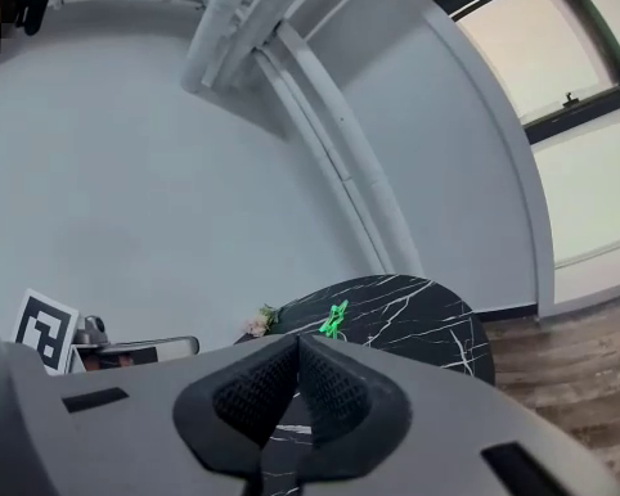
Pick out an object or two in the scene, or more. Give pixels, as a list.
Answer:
- star (333, 320)

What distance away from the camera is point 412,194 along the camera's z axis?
946 millimetres

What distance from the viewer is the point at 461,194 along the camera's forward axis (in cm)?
80.5

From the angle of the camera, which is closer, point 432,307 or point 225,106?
point 432,307

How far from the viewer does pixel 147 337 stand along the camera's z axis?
1.736ft

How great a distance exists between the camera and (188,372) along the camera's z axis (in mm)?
58

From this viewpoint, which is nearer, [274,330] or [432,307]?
[432,307]

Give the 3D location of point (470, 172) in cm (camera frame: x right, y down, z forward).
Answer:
(75.8, -34.0, 73.8)

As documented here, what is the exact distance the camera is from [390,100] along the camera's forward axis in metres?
0.787

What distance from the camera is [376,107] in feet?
2.750

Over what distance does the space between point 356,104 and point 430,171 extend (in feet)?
1.707

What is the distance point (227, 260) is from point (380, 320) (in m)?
0.654

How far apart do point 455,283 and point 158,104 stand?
1.907 meters

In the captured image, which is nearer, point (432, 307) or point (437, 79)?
point (432, 307)

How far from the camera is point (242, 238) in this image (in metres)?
0.886

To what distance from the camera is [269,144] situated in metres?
1.141

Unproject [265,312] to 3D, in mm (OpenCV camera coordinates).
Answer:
(-174, 260, 744)

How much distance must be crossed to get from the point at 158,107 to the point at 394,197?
1.258 m
